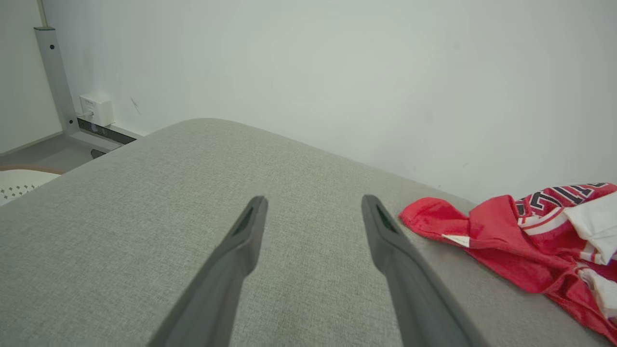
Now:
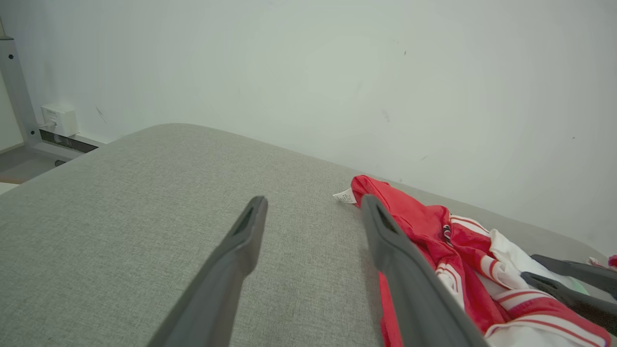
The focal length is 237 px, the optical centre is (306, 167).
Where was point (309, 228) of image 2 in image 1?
[354, 248]
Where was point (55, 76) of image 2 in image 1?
[93, 67]
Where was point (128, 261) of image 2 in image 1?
[155, 281]
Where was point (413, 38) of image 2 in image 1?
[468, 31]
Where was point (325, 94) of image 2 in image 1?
[363, 90]
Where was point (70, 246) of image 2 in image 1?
[93, 259]
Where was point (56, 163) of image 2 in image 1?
[91, 152]
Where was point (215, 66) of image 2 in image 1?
[249, 59]
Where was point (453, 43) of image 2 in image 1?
[514, 37]
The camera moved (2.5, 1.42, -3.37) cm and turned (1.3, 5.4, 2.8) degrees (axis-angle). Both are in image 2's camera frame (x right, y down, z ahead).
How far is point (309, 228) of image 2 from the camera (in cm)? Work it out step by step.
Match in image 1: (354, 248)
Lens distortion: small
With the camera's turn undone = (354, 248) rotated by (-1.3, -5.4, -2.8) degrees = (335, 251)
Parallax in x = 335 - 309 = 26 px
Pixels from centre = 335 - 306 = 29 px
Depth = (focal length * move right - pixels from centre * move ahead) / parallax = (237 * 2.5 - 29 * (-3.37)) / 26 = (592.5 - (-97.73)) / 26 = 690.23 / 26 = 26.5 cm
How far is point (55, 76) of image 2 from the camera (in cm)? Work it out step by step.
Match in image 1: (93, 67)
Lens distortion: too large to triangulate
Estimated depth ≈ 69.9 cm
